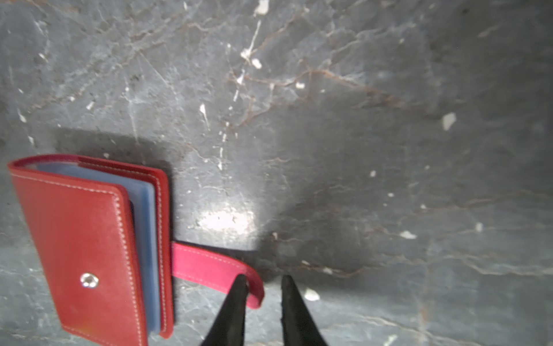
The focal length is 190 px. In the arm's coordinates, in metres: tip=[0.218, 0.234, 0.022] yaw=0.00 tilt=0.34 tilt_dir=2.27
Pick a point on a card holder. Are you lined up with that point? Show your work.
Card holder: at (84, 240)
Where the gripper would land: (267, 267)
Offset right in the image ≈ -0.084 m
Offset up in the image ≈ 0.020 m
Image right, in the arm's axes = (cos(yaw), sin(yaw)) = (cos(0.00), sin(0.00)) = (1.000, 0.000)
Image up, in the arm's axes = (-sin(yaw), cos(yaw)) = (0.000, 1.000)
Move = offset right · image right + offset up · image up = -0.084 · (1.000, 0.000) + 0.020 · (0.000, 1.000) = (-0.084, 0.020) m
Goal = tip + move = (0.218, 0.234) + (-0.084, 0.020) = (0.134, 0.254) m
Distance to move = √((-0.084)² + 0.020²) = 0.086 m
Lined up (within 0.02 m)? 0.086 ≥ 0.02, so no
